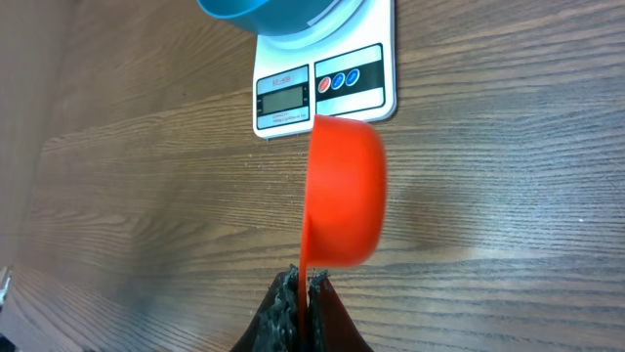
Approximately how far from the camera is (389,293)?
0.24 meters

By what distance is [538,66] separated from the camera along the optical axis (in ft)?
0.71

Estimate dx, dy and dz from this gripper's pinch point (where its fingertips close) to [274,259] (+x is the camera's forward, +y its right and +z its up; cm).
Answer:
(21.4, -3.4, -4.8)

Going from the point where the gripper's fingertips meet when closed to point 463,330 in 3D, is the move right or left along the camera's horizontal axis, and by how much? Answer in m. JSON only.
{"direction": "right", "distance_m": 0.103}

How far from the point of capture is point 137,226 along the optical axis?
45.4 centimetres

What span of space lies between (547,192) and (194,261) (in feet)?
1.14

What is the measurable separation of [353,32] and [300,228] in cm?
18.3

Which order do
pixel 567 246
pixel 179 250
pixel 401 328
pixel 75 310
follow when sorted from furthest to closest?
1. pixel 75 310
2. pixel 179 250
3. pixel 401 328
4. pixel 567 246

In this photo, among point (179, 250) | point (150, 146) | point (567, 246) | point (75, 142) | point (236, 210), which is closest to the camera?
point (567, 246)

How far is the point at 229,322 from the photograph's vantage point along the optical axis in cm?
32.5

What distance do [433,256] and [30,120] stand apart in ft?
3.00

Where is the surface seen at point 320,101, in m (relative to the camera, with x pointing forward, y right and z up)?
(0.293, 0.010, 0.068)

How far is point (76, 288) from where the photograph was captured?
520 millimetres

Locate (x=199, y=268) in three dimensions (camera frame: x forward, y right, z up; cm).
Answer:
(36.5, -12.7, -10.8)

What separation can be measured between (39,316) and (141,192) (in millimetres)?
358

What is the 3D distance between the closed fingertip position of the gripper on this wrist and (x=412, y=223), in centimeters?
16.8

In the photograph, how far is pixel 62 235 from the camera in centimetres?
59.3

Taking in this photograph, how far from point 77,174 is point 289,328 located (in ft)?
2.31

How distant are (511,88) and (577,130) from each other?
1.94 inches

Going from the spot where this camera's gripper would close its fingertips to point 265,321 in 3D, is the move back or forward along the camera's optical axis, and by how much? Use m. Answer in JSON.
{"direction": "back", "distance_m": 0.030}

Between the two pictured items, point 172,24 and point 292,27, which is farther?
point 172,24

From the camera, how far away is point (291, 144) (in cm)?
32.6

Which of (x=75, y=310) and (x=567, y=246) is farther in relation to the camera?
(x=75, y=310)

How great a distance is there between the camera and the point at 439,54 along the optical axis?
0.26m

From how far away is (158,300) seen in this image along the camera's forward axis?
396 millimetres

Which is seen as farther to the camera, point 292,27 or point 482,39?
point 292,27

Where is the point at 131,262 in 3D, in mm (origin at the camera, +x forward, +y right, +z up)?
(446, -253, -124)
